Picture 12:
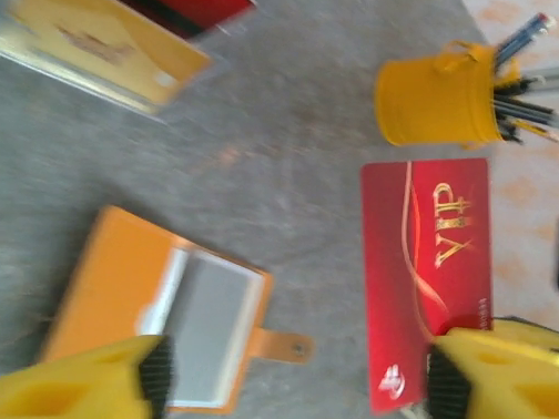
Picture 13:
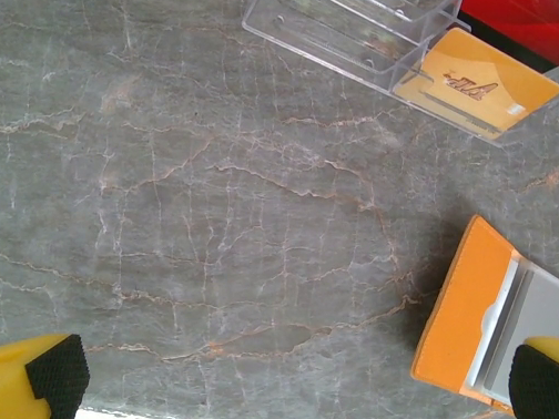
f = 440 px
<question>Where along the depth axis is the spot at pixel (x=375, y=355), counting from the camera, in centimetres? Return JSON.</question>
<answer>{"result_cm": 27.5}</answer>
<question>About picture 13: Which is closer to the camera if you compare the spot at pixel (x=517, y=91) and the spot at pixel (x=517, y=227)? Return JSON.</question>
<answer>{"result": "spot at pixel (x=517, y=91)"}</answer>
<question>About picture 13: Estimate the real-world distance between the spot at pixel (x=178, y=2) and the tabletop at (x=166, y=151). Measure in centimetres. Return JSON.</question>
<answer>{"result_cm": 8.0}</answer>
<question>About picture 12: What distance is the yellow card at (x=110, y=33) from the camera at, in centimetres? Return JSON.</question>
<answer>{"result_cm": 20.4}</answer>
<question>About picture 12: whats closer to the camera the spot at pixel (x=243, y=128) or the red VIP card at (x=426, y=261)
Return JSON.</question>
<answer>{"result": "red VIP card at (x=426, y=261)"}</answer>
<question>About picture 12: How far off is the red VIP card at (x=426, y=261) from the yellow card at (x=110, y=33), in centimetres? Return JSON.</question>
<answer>{"result_cm": 17.4}</answer>
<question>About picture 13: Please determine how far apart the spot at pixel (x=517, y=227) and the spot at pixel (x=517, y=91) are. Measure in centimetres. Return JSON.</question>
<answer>{"result_cm": 10.2}</answer>
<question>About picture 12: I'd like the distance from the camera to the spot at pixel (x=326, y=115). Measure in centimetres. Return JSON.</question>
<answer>{"result_cm": 38.7}</answer>
